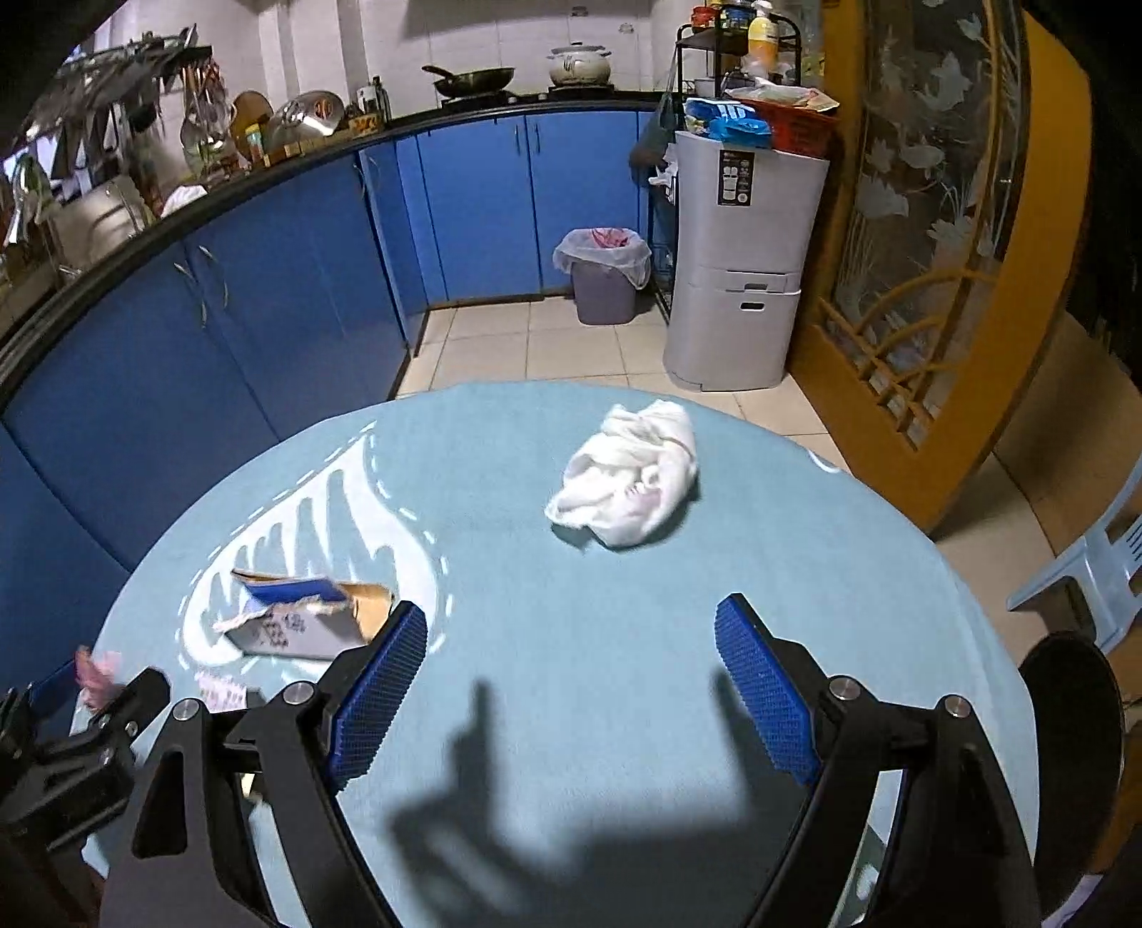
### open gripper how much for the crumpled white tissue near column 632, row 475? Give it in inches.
I'd put it at 2.0 in.

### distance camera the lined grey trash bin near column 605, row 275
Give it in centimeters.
It's about 130.5 cm away.

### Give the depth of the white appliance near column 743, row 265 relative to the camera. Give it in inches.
Close to 35.9 in.

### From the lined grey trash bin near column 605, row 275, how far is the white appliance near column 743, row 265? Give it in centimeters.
52.0 cm or so.

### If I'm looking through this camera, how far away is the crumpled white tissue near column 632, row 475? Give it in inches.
Around 7.2 in.

